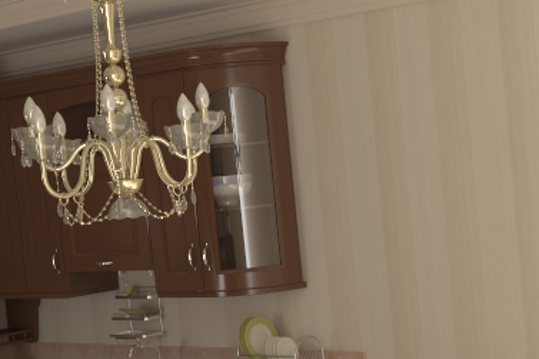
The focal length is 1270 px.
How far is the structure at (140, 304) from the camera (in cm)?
590.3
